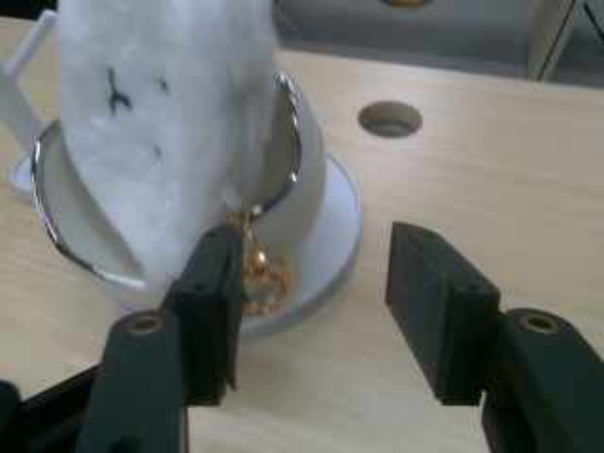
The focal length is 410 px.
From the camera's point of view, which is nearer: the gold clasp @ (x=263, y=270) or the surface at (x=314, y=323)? gold clasp @ (x=263, y=270)
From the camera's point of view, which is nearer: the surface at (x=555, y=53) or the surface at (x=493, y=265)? surface at (x=493, y=265)
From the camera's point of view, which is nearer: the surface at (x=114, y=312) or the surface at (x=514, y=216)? surface at (x=114, y=312)
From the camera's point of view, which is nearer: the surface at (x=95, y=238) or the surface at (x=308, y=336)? surface at (x=95, y=238)
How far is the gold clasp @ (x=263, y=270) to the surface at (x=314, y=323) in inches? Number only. 2.9
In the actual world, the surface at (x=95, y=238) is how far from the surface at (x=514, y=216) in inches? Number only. 9.6
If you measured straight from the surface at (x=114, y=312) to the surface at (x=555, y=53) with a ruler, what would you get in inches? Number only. 62.4
